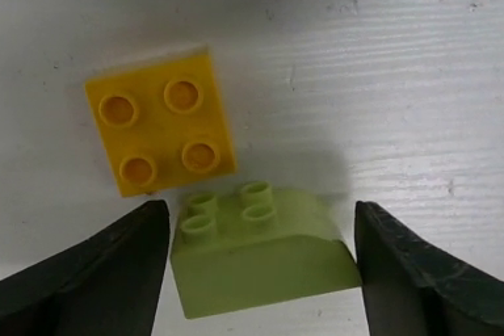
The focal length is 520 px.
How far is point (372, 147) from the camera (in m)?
0.155
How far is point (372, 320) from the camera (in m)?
0.121
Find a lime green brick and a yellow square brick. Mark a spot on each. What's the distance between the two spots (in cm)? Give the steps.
Lime green brick: at (255, 247), depth ≈ 12.9 cm
Yellow square brick: at (159, 116), depth ≈ 12.7 cm
Difference in the image plane ≈ 4.0 cm
Depth difference = 12.9 - 12.7 = 0.2 cm
Total distance = sqrt(difference in the image plane^2 + depth difference^2) = sqrt(4.0^2 + 0.2^2) = 4.0 cm
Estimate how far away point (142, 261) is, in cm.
12.4
